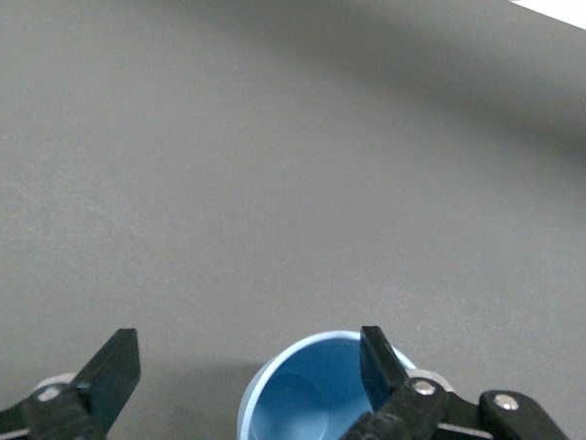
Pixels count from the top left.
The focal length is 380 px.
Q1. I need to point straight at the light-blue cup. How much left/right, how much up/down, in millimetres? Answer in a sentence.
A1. 30 millimetres right and 59 millimetres down should do it.

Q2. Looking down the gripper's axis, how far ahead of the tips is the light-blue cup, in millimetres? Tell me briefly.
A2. Around 64 millimetres forward.

